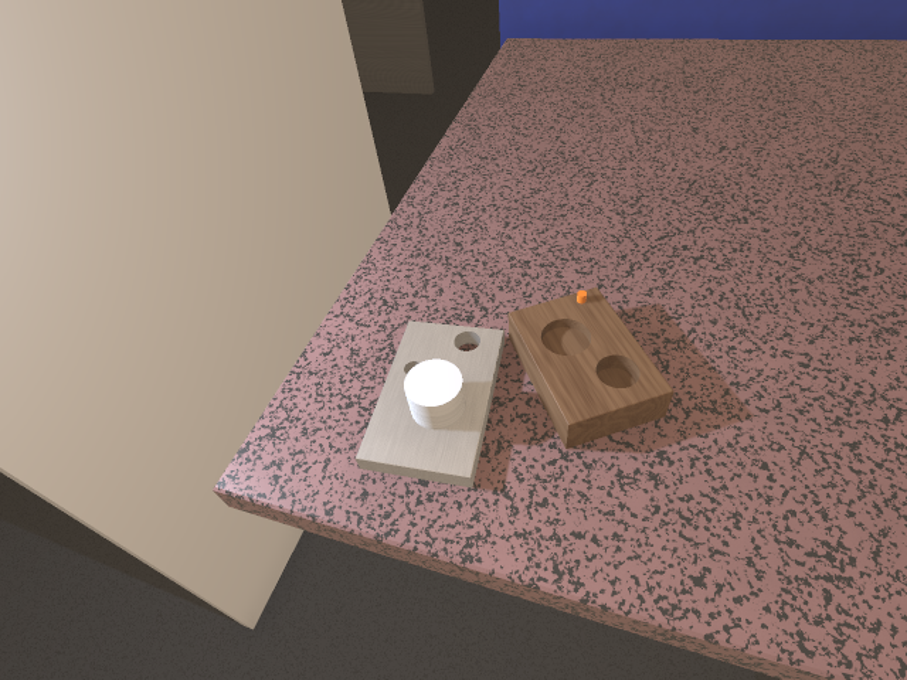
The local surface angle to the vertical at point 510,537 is 90°.
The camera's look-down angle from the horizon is 48°.
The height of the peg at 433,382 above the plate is 2.7 centimetres.
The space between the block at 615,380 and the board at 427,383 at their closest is 0.4 centimetres.
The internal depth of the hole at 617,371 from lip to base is 1.4 centimetres.
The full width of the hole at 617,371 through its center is 2.8 centimetres.
